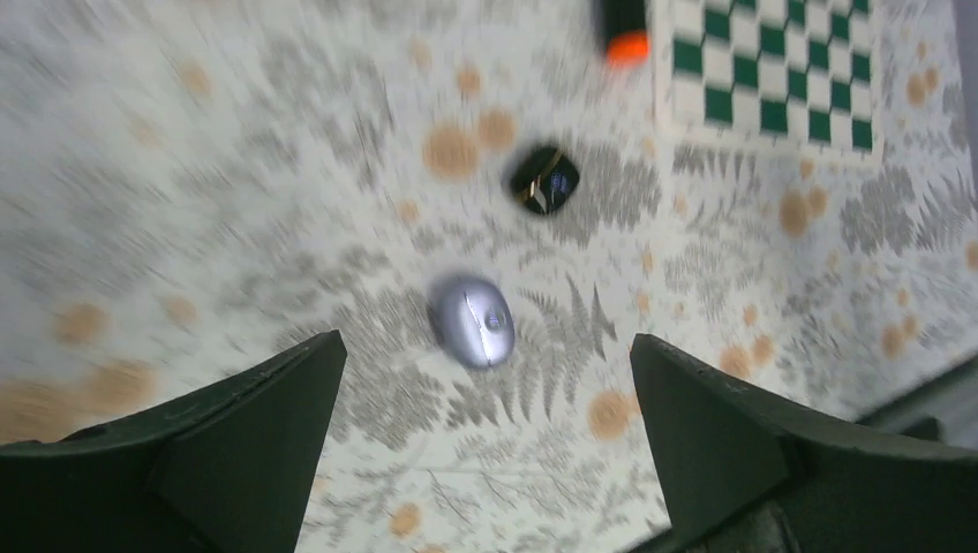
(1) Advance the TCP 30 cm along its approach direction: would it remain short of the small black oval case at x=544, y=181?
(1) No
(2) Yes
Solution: 1
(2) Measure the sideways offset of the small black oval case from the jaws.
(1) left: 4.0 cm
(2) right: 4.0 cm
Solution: 2
